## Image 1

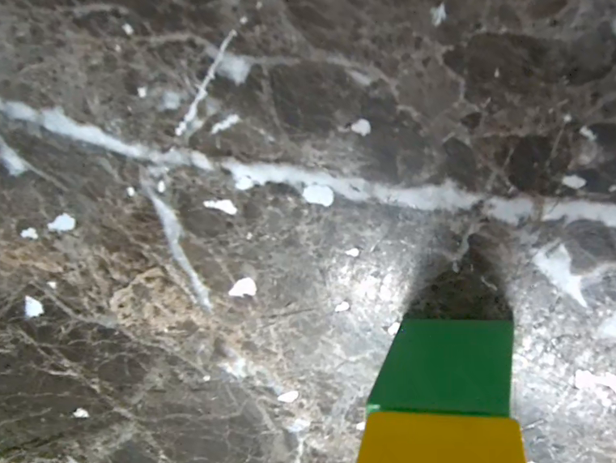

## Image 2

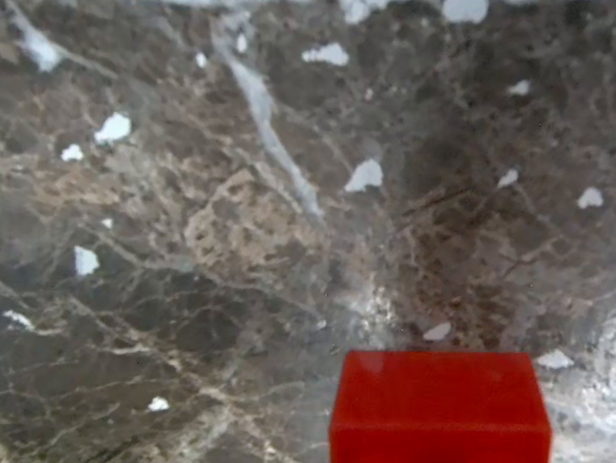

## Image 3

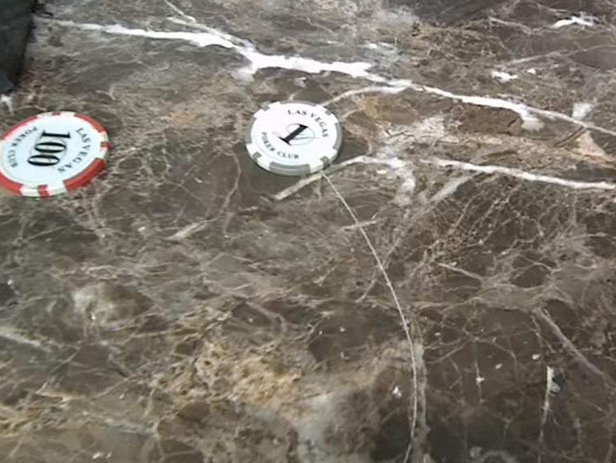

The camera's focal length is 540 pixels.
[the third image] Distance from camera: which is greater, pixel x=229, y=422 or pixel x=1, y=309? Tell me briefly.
I think pixel x=1, y=309.
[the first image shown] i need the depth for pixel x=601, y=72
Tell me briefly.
Somewhere near 11.6 centimetres.
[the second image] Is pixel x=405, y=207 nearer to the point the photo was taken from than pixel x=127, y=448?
yes
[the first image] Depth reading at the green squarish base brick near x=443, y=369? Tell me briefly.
Depth: 12.8 centimetres.
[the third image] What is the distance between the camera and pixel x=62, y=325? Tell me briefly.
Roughly 18.9 centimetres.
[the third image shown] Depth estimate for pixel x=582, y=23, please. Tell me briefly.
Looks like 28.4 centimetres.
